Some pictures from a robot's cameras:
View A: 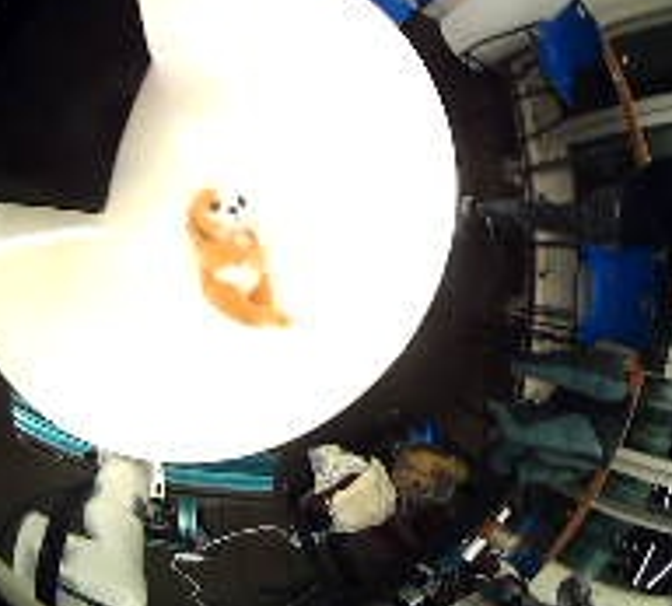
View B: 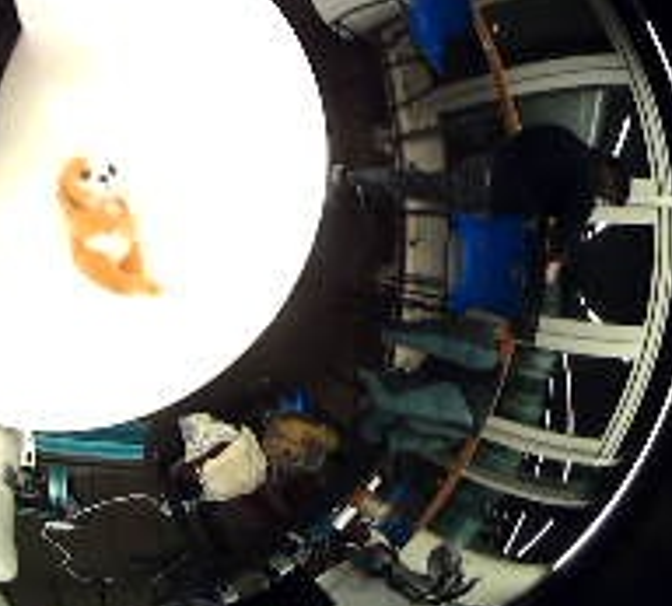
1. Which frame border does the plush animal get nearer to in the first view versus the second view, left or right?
right
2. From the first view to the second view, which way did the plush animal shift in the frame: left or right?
left
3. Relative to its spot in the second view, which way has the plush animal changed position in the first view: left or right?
right
